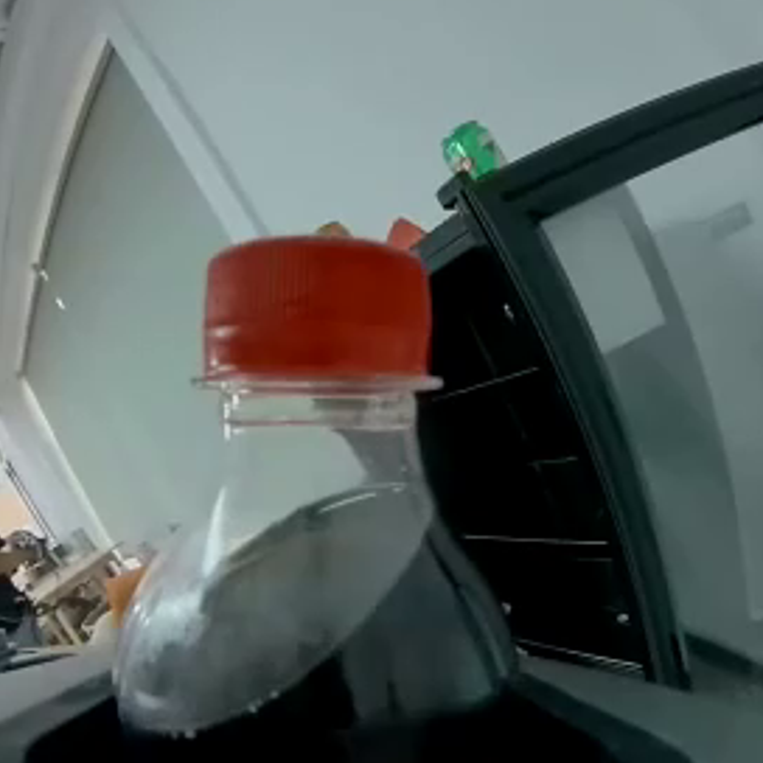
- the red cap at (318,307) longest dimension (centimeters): 4.5
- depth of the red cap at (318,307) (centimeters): 7.2
